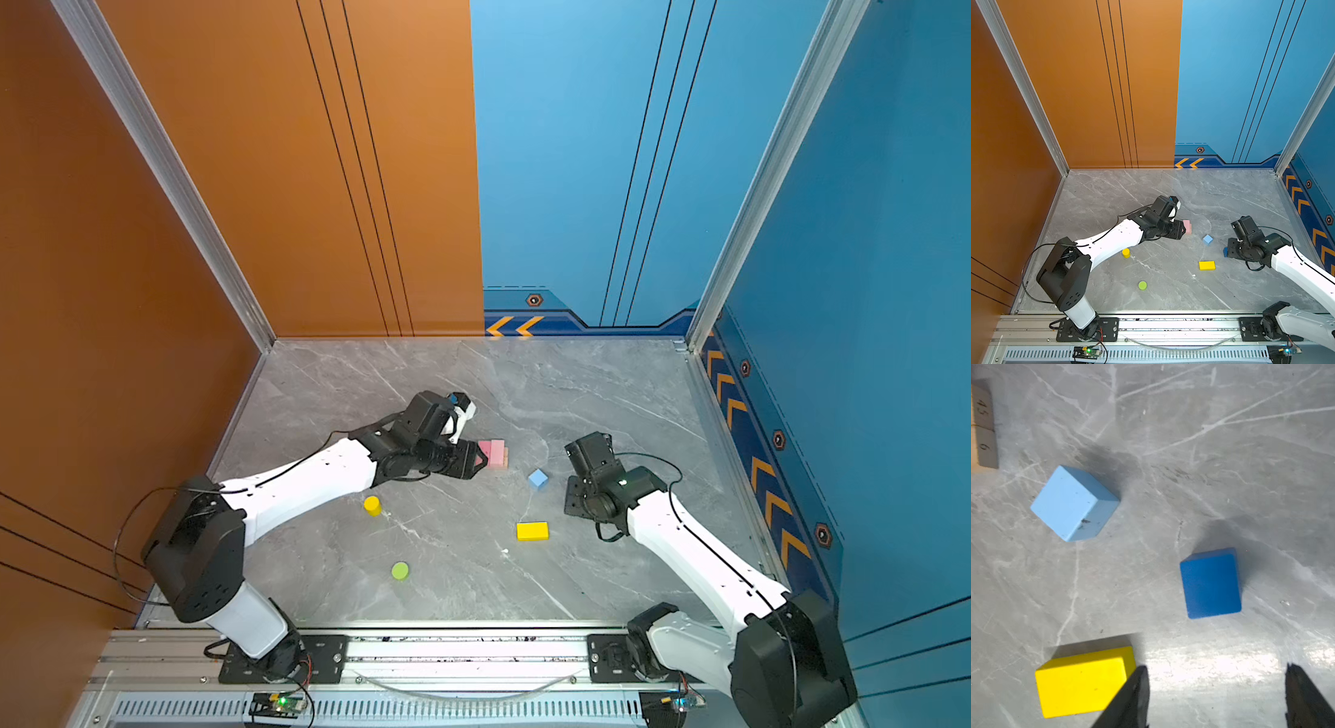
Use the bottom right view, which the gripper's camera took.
<question>Which has the larger depth value, the dark-blue cube @ (1211, 582) or the spot at pixel (1204, 431)? Answer in a sentence.</question>
<answer>The spot at pixel (1204, 431) sits farther back.</answer>
<question>From the camera's point of view, is the spot at pixel (1040, 446) more than 9 cm away? Yes or no?</question>
<answer>yes</answer>
<question>what is distance of the spot at pixel (1123, 600) to the camera
Tell me briefly.</question>
<answer>Maybe 19.4 cm.</answer>
<question>Tell which is farther away: the spot at pixel (997, 663) or the spot at pixel (1127, 506). Answer in a sentence.</question>
<answer>It would be the spot at pixel (997, 663).</answer>
<question>Tell me the distance between the spot at pixel (1123, 600) and the spot at pixel (997, 663). Tell me briefly.</question>
<answer>About 10.4 cm, straight-line.</answer>
<question>From this vantage point, how far off is the spot at pixel (1327, 401)? Tell me briefly.</question>
<answer>Roughly 13.8 cm from the viewpoint.</answer>
